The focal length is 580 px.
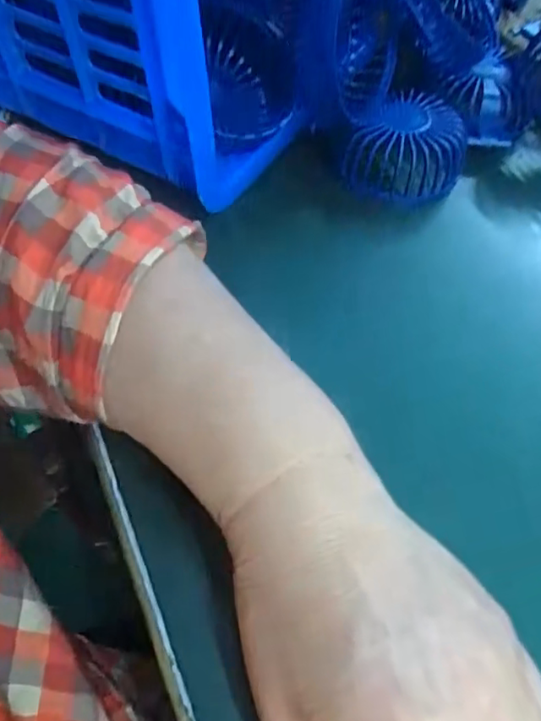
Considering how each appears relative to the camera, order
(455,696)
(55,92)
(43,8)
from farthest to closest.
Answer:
1. (55,92)
2. (43,8)
3. (455,696)

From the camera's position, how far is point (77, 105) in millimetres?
344

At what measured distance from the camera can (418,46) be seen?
434 mm

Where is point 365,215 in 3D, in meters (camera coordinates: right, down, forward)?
(0.062, -0.095, 0.379)

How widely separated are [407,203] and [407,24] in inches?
5.31

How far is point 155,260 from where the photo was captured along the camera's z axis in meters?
0.229

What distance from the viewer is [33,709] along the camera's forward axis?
23.1cm

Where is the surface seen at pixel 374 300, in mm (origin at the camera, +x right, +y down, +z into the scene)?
(69, -40, 380)

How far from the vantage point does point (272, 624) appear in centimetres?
17.2

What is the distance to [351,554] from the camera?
0.175 meters

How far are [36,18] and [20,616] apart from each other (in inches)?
12.04

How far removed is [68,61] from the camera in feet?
1.077

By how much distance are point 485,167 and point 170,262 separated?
0.898 feet

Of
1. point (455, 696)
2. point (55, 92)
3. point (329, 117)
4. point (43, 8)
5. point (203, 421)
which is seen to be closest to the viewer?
point (455, 696)

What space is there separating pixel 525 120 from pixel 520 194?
0.052 m

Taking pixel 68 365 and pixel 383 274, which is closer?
pixel 68 365

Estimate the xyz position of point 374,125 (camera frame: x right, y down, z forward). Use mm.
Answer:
(67, -153, 376)

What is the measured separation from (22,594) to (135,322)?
0.393ft

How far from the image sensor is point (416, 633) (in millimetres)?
159

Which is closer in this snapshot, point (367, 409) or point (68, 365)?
point (68, 365)

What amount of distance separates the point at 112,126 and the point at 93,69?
0.031 m

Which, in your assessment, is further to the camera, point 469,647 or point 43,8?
point 43,8

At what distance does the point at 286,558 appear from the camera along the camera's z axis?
0.176 metres
